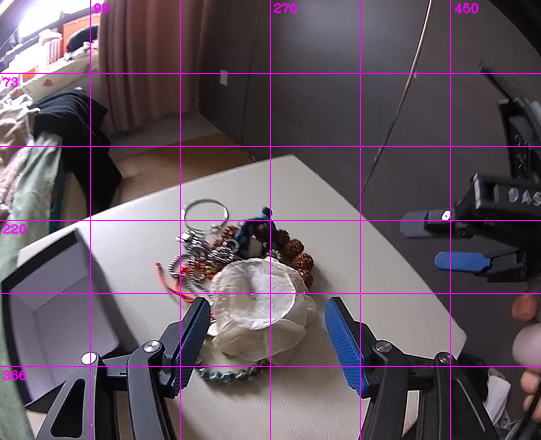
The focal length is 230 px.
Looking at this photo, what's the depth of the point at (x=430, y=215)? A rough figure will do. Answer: approximately 12 centimeters
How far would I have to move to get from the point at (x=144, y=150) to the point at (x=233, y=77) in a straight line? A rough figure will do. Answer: approximately 64 centimeters
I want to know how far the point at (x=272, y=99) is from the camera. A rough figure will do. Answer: approximately 88 centimeters
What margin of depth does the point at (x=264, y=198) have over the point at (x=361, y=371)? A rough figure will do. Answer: approximately 22 centimeters
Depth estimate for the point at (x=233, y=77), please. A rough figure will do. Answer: approximately 105 centimeters
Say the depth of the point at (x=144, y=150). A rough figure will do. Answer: approximately 115 centimeters
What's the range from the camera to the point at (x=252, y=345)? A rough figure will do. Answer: approximately 14 centimeters
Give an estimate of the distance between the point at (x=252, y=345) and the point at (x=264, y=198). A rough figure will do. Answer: approximately 18 centimeters
